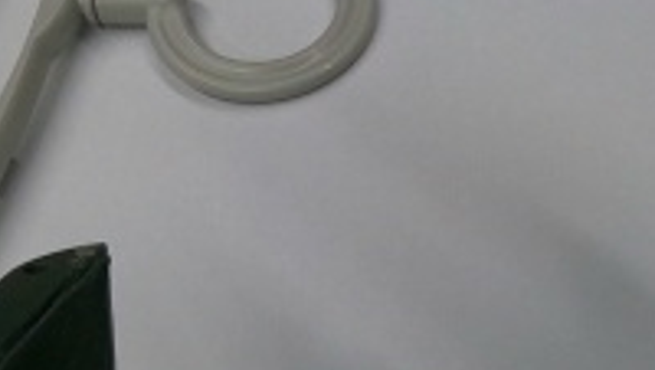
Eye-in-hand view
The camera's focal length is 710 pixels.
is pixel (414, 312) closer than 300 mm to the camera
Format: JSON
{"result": true}
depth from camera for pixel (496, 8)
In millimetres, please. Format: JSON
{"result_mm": 205}
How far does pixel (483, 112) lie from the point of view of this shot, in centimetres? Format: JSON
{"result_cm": 18.7}
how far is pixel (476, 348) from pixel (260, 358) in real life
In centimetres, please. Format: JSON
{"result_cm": 4.8}
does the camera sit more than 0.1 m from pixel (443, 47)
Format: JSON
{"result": true}
